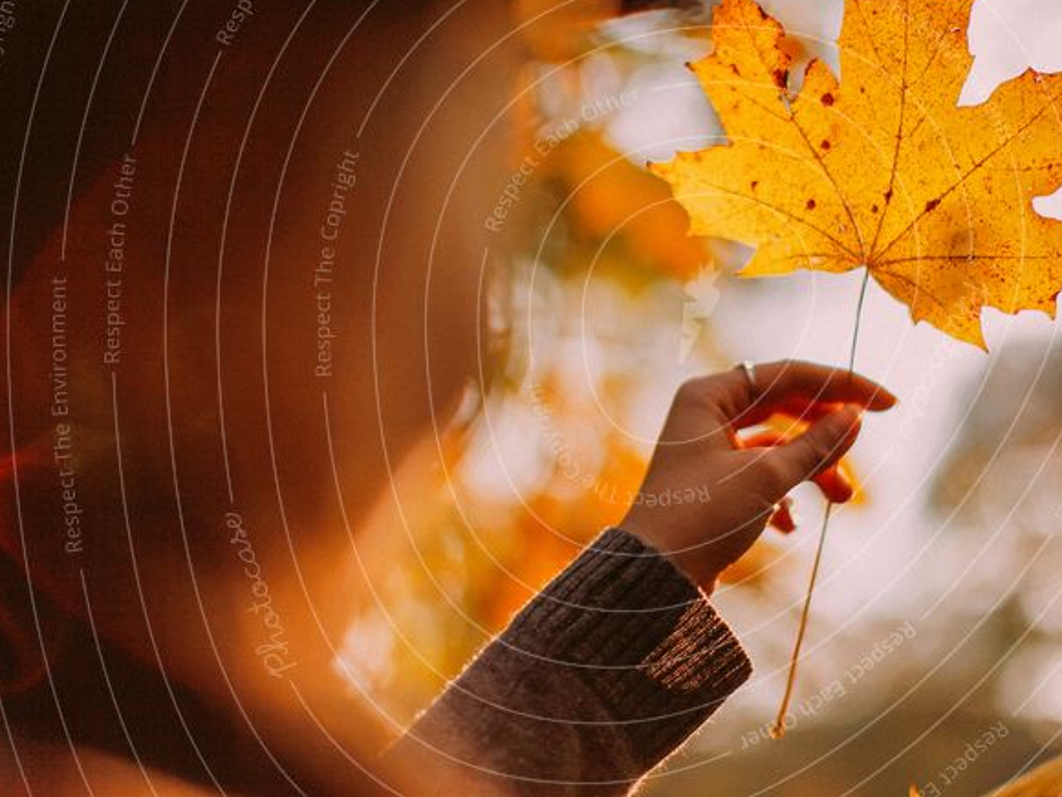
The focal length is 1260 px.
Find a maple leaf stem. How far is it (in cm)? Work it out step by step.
Location: (821, 543)
Edges: (780, 737), (868, 268)
Size in the image = sqrt((868 - 780)^2 + (737 - 268)^2) = 477 px
Physical size ≈ 20.3 cm
Depth = focal length * physical size / size in the image = 1260 * 20.3 / 477 = 53.6 cm
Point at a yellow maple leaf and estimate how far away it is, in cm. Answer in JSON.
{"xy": [890, 154], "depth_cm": 49.3}
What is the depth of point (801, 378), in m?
0.53
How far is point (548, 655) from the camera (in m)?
0.49
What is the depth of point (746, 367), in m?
0.53
